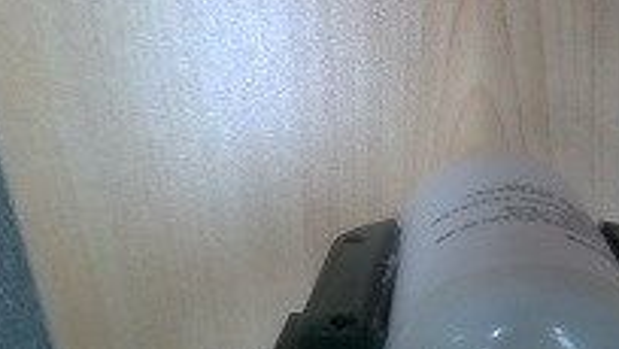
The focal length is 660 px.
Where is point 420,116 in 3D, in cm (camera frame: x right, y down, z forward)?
(2.8, -1.4, 16.4)

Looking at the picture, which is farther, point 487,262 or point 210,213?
point 210,213

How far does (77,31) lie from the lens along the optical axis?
0.17 m

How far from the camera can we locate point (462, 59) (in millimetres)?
158

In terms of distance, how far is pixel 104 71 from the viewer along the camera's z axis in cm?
17.7

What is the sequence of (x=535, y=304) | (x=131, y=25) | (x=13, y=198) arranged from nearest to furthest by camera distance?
1. (x=535, y=304)
2. (x=131, y=25)
3. (x=13, y=198)

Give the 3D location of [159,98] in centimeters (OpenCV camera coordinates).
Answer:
(-3.6, -1.8, 17.6)

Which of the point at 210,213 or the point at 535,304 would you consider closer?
the point at 535,304

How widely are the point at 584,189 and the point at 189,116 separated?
0.10m

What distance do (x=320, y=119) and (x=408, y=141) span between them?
0.02 m

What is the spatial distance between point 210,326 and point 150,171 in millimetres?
47

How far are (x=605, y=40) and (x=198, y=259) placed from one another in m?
0.12

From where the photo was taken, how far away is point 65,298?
0.20 meters

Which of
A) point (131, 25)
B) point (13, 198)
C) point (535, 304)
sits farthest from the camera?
point (13, 198)

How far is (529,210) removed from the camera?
83mm

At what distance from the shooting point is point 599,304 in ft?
0.21

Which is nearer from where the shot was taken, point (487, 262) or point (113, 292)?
point (487, 262)

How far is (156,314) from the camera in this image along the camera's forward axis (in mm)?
196

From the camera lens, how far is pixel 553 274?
0.223ft

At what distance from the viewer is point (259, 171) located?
0.579 ft

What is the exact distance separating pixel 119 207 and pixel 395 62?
8.4 centimetres

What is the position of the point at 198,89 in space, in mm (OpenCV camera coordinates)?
(-26, -20, 173)
